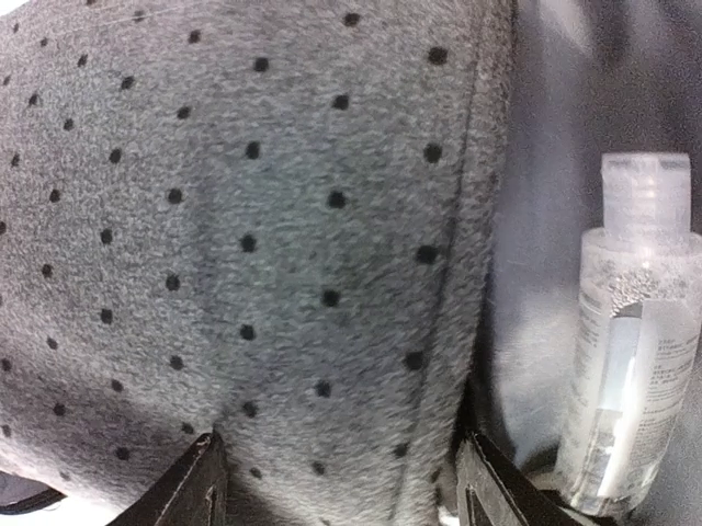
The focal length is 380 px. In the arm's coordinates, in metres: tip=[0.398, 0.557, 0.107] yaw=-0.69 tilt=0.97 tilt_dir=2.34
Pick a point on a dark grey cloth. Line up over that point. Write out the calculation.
Dark grey cloth: at (247, 186)
Where the gripper would land: (340, 455)
Gap right in the image ≈ -0.036 m
Gap up in the image ≈ 0.067 m
Image right, in the arm's axes = (cos(yaw), sin(yaw)) = (cos(-0.69), sin(-0.69)) = (0.771, -0.637)
Image up, in the arm's axes = (-sin(yaw), cos(yaw)) = (0.637, 0.771)
Move = gap right × image right + gap up × image up = -0.036 × (0.771, -0.637) + 0.067 × (0.637, 0.771) = (0.015, 0.075) m
Target = tip + move = (0.398, 0.557) + (0.015, 0.075) = (0.413, 0.632) m
Length of the move = √(0.015² + 0.075²) = 0.076 m
Already lined up (within 0.02 m)? 0.076 ≥ 0.02, so no
